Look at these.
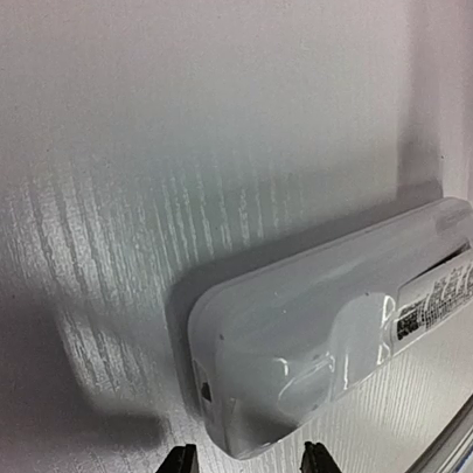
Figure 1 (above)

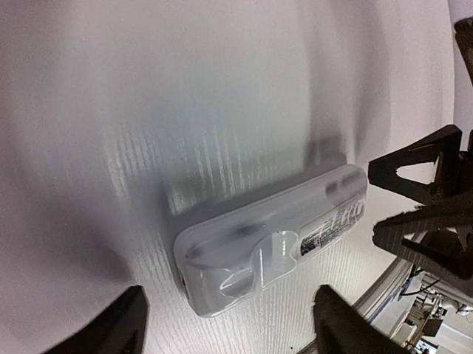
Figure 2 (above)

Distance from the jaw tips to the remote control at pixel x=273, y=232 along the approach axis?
Roughly 2.6 cm.
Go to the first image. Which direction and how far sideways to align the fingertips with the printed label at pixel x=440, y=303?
6.5 cm to the right.
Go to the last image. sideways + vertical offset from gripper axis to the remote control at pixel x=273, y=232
Jog 2.0 cm to the right and 1.7 cm up.
